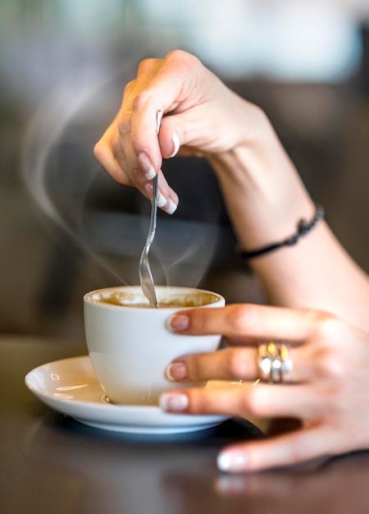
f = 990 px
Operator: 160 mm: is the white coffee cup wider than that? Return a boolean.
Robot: false
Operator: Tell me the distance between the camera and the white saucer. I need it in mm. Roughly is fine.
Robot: around 527 mm
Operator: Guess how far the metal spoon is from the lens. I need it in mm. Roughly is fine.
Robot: around 596 mm
